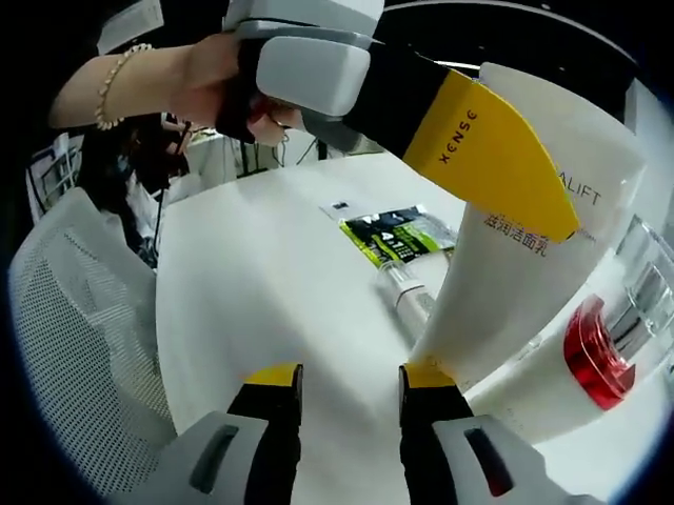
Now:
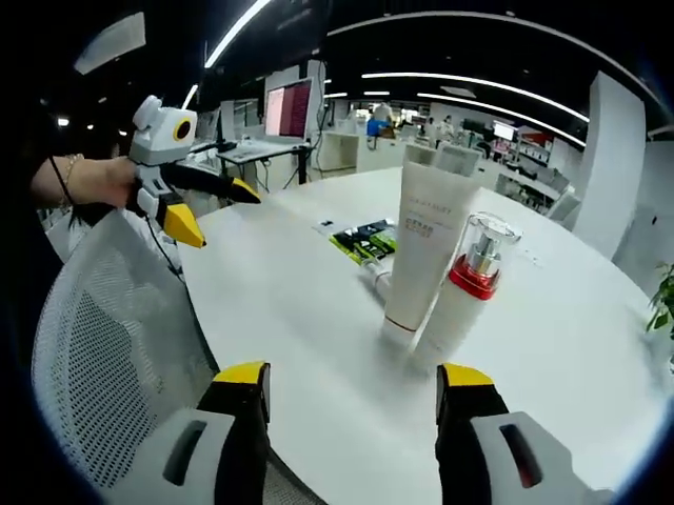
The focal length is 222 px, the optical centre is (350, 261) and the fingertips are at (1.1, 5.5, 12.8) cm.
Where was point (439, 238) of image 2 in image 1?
[563, 254]
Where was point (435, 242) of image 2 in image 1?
[553, 260]
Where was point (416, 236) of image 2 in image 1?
[510, 246]
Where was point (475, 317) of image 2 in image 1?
[574, 425]
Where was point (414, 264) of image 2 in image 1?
[491, 294]
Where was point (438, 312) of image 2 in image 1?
[513, 393]
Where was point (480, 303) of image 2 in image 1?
[594, 411]
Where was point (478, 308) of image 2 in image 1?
[586, 417]
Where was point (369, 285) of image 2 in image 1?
[388, 302]
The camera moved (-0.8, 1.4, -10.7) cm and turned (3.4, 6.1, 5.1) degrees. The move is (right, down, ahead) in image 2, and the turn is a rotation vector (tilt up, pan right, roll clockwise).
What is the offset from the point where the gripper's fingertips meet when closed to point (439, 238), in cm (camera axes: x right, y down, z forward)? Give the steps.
Same point in image 1: (563, 254)
Lens distortion: too large to triangulate
Depth: about 15.8 cm
Right of the camera: about 6.7 cm
Down from the camera: about -1.7 cm
From the fingertips = (right, down, depth) - fingertips = (6.7, -1.7, 15.8) - (1.1, 5.5, 12.8) = (5.6, -7.2, 3.0) cm
Between the fingers? no
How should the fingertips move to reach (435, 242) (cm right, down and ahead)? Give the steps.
Same point in image 1: (553, 260)
Lens distortion: too large to triangulate
Depth: about 16.1 cm
Right of the camera: about 6.5 cm
Down from the camera: about -1.4 cm
From the fingertips = (right, down, depth) - fingertips = (6.5, -1.4, 16.1) - (1.1, 5.5, 12.8) = (5.4, -6.9, 3.3) cm
Between the fingers? no
